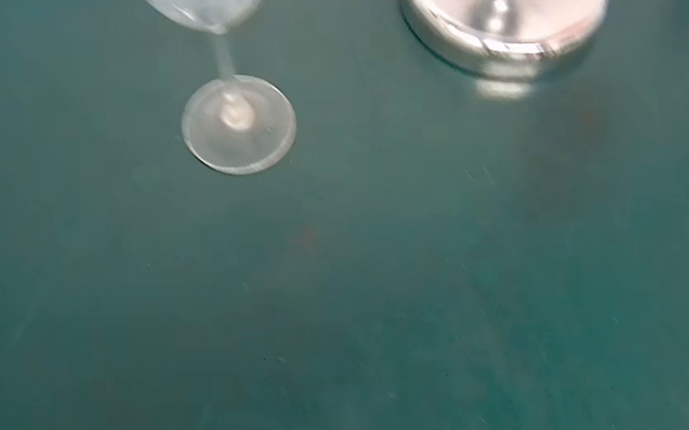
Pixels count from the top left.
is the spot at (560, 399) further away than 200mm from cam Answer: Yep
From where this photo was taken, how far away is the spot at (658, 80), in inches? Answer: 15.2
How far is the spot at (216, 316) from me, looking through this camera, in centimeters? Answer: 30.2
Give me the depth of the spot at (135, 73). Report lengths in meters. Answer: 0.388
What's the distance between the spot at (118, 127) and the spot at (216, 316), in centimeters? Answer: 14.0
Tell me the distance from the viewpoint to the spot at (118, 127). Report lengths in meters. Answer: 0.366
